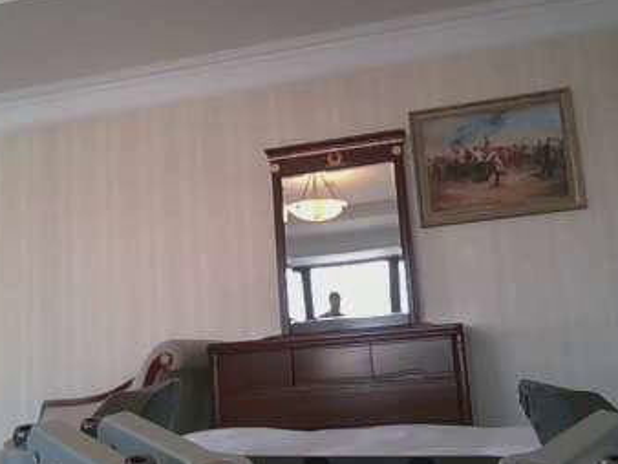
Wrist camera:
The surface at (417,97) is at a depth of 3.59 metres.
The distance from the camera to the surface at (147,170) exceeds that to the surface at (522,307) by 0.61 metres.
The camera is separated from the surface at (112,269) by 3.88 metres.
